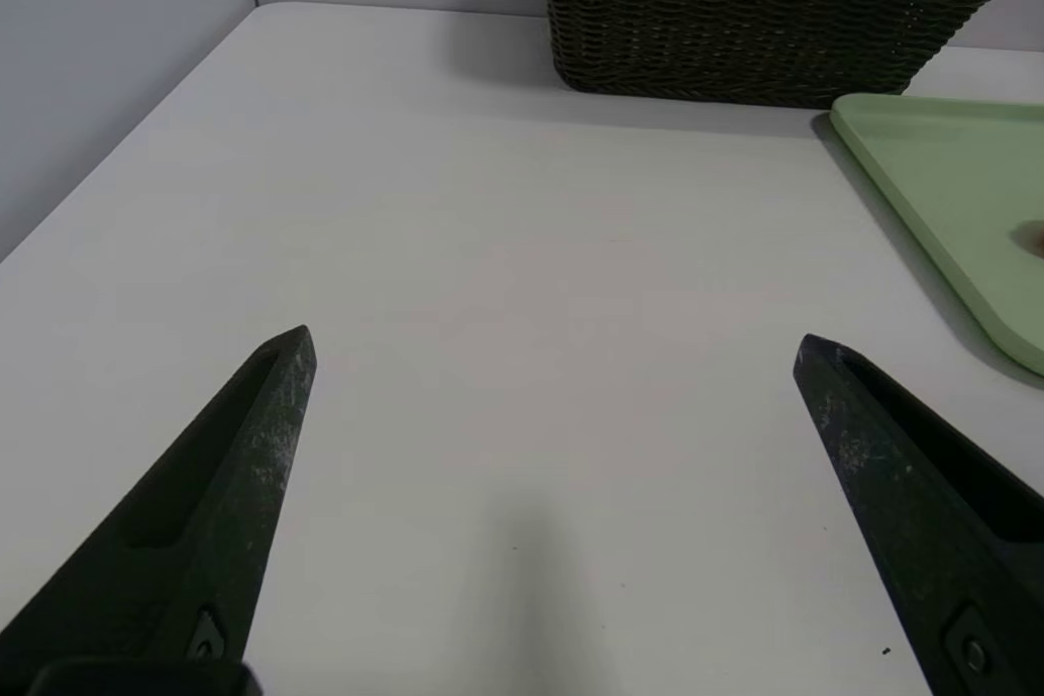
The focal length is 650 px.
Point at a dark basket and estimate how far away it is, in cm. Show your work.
Location: (748, 52)
Opposite edges: (553, 54), (934, 54)
Apparent size = 934 - 553 = 381 px
Real size ≈ 23.7 cm
Distance from the camera = focal length * real size / apparent size = 650 * 23.7 / 381 = 40.4 cm
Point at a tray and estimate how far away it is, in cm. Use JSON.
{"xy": [976, 165], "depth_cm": 38.8}
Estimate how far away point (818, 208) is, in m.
0.345
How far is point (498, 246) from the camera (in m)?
0.305
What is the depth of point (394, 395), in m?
0.236
